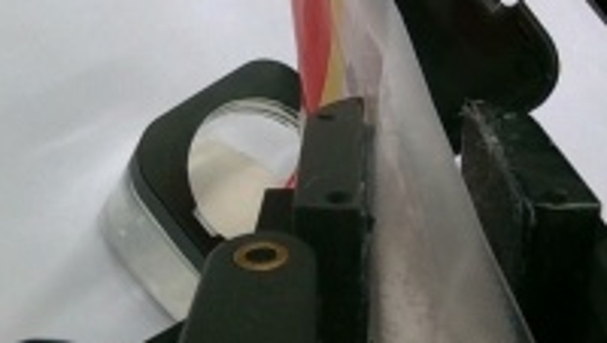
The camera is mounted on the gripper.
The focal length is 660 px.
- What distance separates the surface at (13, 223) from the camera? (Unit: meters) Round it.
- ~0.27 meters
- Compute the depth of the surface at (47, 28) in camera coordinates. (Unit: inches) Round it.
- ~12 inches
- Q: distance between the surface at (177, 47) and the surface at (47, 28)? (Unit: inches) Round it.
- ~2 inches
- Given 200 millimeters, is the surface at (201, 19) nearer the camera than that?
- no
